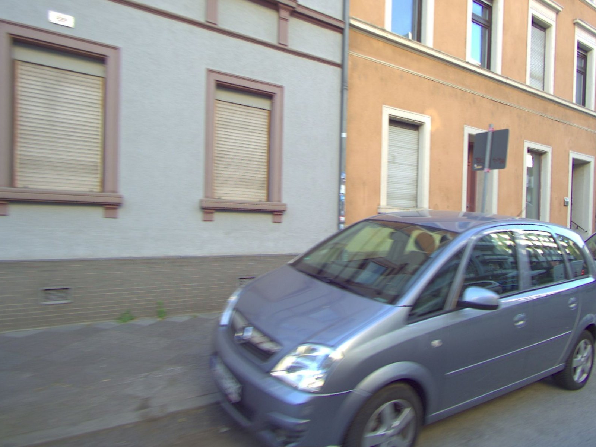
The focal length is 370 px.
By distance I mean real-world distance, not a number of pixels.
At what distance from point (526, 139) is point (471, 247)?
8.96 m

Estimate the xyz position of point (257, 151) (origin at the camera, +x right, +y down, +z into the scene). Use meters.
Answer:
(-0.68, -1.15, 6.16)

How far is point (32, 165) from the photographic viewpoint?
15.5 feet

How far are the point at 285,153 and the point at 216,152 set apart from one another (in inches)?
45.0

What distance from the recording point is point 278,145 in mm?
6179

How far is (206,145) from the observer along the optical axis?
5.60 m

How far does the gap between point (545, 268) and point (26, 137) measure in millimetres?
5991

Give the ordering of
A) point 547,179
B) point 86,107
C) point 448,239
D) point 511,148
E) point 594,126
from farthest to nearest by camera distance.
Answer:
1. point 594,126
2. point 547,179
3. point 511,148
4. point 86,107
5. point 448,239

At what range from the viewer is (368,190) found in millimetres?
7139

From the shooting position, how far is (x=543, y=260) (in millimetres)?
3270

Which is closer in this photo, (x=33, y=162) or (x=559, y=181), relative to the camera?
(x=33, y=162)

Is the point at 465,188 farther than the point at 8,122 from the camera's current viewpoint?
Yes

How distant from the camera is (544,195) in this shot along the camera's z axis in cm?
1032

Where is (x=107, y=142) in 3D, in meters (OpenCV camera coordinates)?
(-2.52, -1.03, 4.95)

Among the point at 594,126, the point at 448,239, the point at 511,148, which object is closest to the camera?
the point at 448,239

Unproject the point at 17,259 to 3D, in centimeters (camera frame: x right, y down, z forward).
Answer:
(-328, 41, 440)

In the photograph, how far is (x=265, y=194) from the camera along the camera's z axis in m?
6.21

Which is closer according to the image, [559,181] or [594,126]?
[559,181]

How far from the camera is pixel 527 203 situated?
10.7 meters

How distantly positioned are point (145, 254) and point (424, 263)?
3.91 m

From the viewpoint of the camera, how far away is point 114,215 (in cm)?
498

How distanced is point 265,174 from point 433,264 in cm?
414

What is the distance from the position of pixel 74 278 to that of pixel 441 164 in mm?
7249
